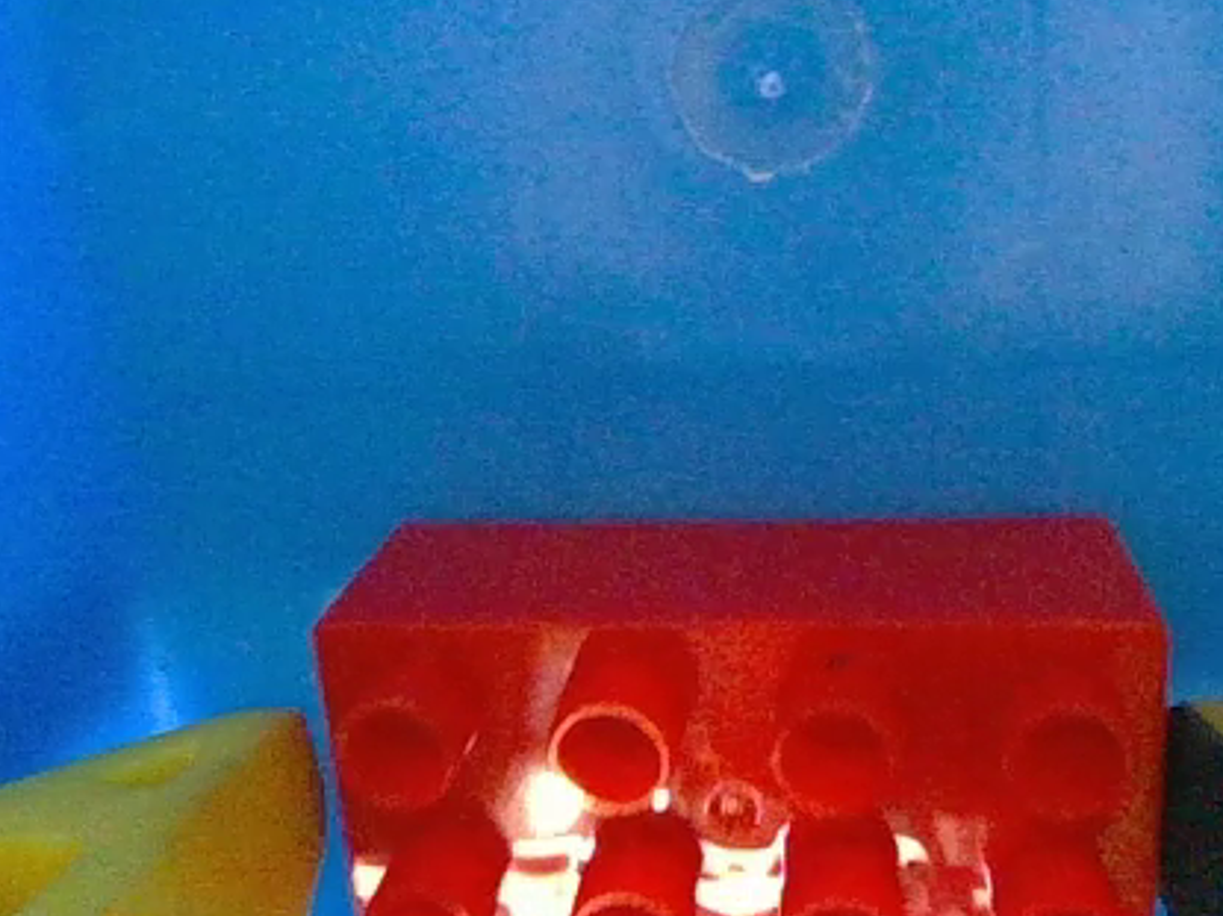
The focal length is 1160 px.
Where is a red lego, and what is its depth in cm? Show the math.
Position in the image: (844, 755)
Opposite edges: (337, 761), (1162, 761)
Size in the image = 1162 - 337 = 825 px
True size ≈ 6.1 cm
Depth = focal length * true size / size in the image = 1160 * 6.1 / 825 = 8.6 cm
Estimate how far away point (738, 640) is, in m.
0.084
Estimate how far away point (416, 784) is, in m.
0.085
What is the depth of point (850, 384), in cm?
10.0
